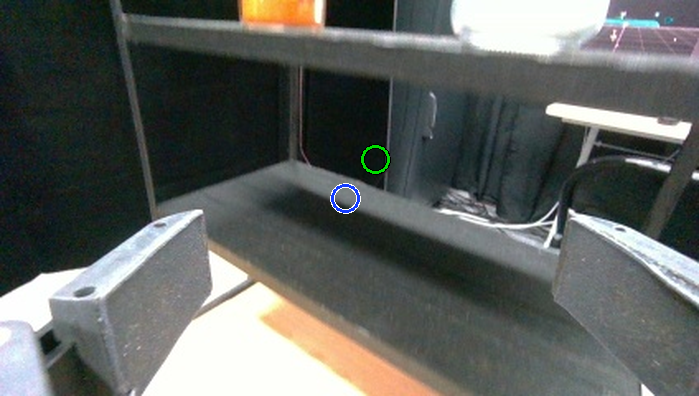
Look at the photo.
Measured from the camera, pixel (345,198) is 0.4 m away.
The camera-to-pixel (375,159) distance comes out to 1.7 m.
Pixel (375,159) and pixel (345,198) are 1.3 m apart.
